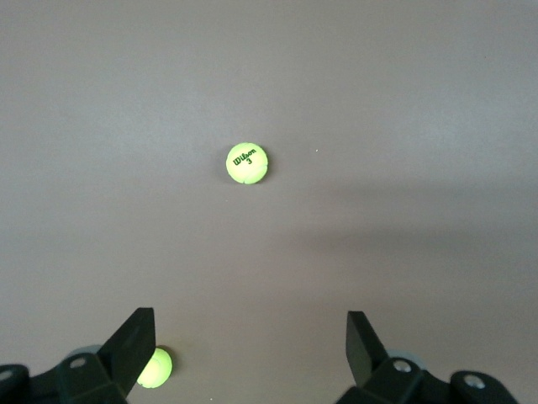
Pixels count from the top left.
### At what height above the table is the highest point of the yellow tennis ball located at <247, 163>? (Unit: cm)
6.2

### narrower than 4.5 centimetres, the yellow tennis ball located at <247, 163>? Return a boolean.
false

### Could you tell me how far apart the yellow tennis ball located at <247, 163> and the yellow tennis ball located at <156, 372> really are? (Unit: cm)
41.0

